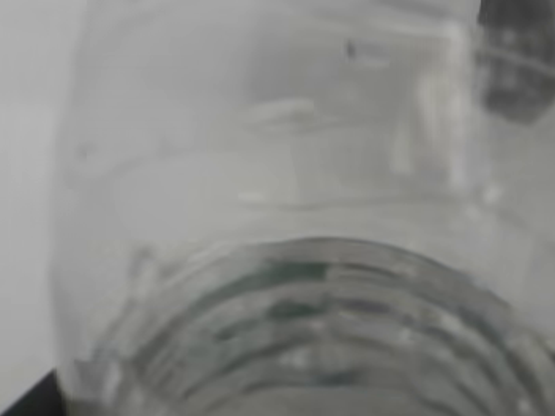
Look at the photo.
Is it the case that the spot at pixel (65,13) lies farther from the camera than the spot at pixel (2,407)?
yes
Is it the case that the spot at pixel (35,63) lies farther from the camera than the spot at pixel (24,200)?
yes
